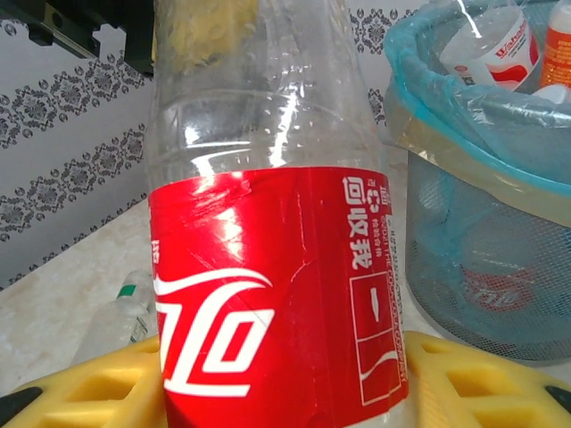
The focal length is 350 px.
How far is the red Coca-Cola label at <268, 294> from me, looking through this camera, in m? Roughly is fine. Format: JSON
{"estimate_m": 0.06}
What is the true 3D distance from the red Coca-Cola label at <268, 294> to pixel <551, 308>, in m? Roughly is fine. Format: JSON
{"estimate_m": 0.33}
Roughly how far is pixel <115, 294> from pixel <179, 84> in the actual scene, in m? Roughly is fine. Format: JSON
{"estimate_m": 0.50}
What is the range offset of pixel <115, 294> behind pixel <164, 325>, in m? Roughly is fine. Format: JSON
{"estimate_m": 0.43}
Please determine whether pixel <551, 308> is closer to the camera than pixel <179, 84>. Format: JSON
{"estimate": false}
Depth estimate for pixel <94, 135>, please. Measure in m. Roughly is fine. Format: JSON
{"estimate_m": 0.63}
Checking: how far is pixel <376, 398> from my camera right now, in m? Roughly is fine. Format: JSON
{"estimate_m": 0.07}
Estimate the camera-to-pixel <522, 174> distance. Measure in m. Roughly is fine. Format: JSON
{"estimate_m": 0.21}
